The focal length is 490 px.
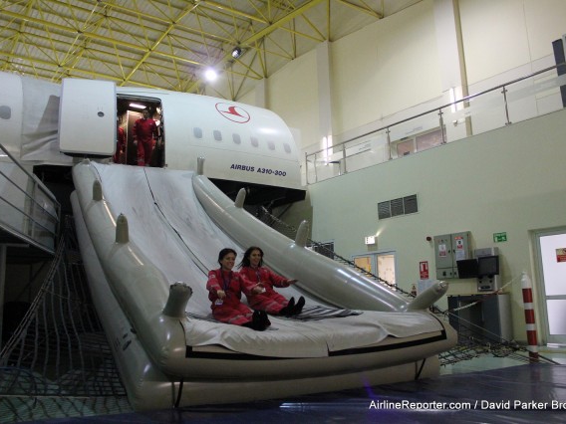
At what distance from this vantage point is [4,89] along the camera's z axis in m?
8.44

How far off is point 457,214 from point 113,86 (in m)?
6.50

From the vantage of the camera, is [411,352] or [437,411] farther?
[411,352]

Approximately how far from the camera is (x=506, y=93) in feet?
26.2

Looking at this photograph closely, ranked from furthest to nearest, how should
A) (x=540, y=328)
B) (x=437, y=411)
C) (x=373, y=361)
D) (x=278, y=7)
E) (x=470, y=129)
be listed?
(x=278, y=7), (x=470, y=129), (x=540, y=328), (x=373, y=361), (x=437, y=411)

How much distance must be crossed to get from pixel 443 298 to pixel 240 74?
13963mm

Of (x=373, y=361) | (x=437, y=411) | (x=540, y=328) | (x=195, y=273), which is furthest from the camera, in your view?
(x=540, y=328)

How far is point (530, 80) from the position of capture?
9.98 metres

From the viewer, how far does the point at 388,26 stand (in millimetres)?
14127

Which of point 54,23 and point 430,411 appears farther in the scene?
point 54,23

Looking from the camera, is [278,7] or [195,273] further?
[278,7]

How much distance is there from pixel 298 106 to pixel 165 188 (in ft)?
34.5

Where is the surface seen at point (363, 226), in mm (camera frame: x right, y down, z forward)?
(1616, 291, 9834)

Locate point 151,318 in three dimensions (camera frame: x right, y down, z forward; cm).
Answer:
(-90, 73, 333)

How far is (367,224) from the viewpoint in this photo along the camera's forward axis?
975 cm

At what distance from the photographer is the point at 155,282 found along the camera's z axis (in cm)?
378

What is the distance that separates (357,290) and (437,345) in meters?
1.07

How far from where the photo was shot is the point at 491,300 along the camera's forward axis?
23.6 ft

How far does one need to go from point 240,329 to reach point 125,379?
908 millimetres

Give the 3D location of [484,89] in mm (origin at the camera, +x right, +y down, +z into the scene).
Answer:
(4769, -2909, 11555)

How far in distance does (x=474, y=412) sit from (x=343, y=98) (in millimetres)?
13562

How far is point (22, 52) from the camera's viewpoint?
1909 cm

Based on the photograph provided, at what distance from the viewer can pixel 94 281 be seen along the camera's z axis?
212 inches
